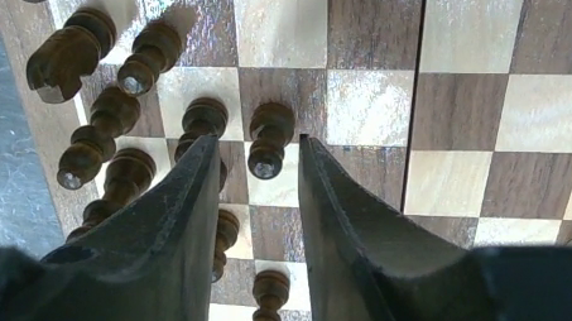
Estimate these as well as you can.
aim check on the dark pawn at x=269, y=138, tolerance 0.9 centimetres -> Nope
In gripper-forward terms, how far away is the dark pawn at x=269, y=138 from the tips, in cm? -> 1.8 centimetres
